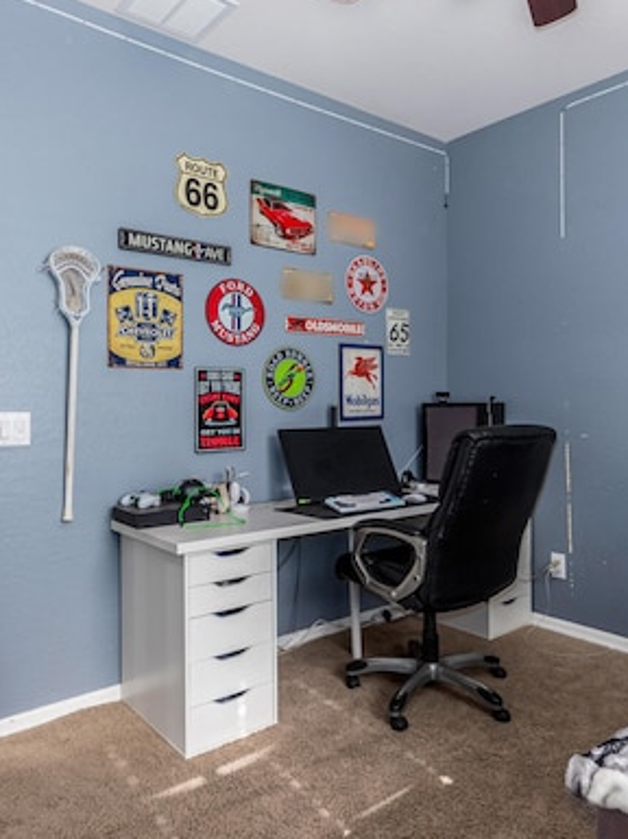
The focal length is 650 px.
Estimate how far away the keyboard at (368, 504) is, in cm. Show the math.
Edge pixels: (325, 506), (403, 499)
Real size ≈ 33.7 cm
Apparent size = sqrt((403 - 325)^2 + (506 - 499)^2) = 78 px
Distance from the camera = focal length * real size / apparent size = 650 * 33.7 / 78 = 280.8 cm
